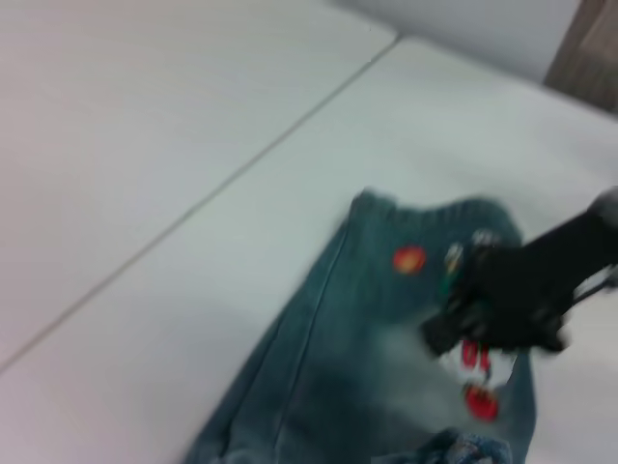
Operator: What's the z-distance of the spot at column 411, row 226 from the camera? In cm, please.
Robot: 54.1 cm
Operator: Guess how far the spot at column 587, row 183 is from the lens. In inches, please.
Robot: 24.7 in
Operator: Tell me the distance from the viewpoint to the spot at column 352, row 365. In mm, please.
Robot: 429 mm
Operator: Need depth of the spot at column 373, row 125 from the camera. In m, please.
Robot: 0.653 m
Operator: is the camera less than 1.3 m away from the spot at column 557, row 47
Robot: yes
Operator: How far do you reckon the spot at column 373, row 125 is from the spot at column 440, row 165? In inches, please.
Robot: 3.5 in
